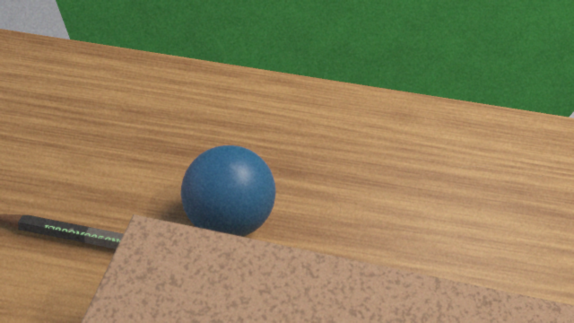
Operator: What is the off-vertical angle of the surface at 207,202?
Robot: 40°
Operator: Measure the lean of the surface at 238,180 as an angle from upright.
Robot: 66°
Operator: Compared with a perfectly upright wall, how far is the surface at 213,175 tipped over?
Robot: 67°
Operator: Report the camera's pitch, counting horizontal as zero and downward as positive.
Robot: 51°
